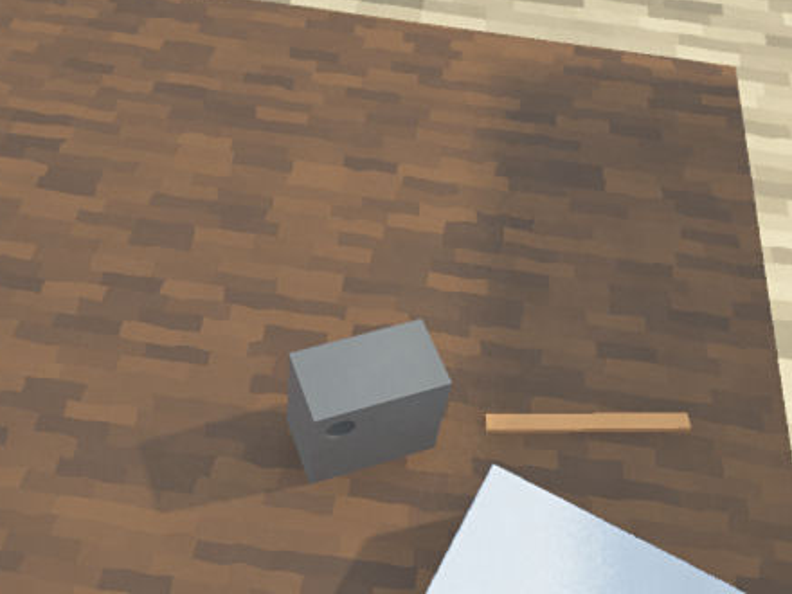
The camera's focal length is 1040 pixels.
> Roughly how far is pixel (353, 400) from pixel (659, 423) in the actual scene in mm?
184 millimetres
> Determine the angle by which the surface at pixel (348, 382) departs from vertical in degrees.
90°
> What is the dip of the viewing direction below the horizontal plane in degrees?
53°
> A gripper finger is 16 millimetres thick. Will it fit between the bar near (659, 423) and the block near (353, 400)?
Yes
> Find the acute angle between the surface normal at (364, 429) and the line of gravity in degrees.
90°
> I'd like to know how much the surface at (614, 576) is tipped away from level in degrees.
0°
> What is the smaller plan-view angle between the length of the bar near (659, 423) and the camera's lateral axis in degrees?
4°
